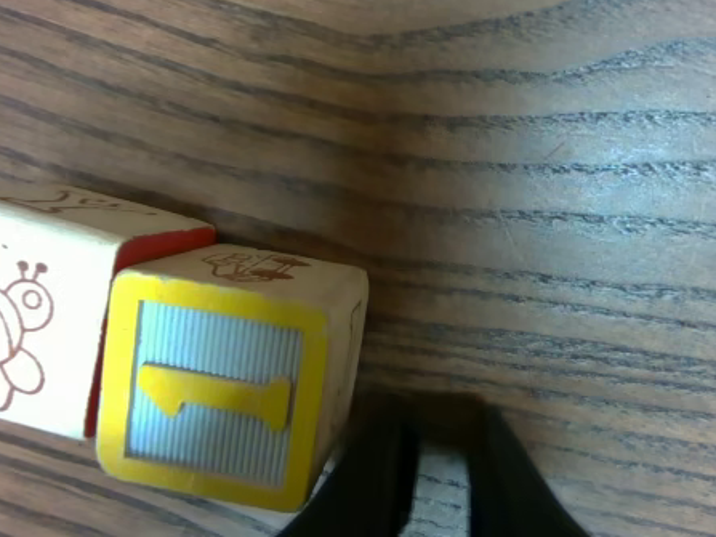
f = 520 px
[request] If image x increased to the left instead, would the x of the yellow cube at x=237, y=318 minus the x of the white cube at x=24, y=247 be negative or positive?
A) positive
B) negative
[reply] B
[request] To set a cup down as far from the yellow cube at x=237, y=318 as possible, which side of the image should it go on, left or right?
A) right
B) left
[reply] A
[request] Suppose the picture is rotated 270 degrees counterclockwise. Is the white cube at x=24, y=247 then in the bottom or top half?
A) top
B) bottom
[reply] A
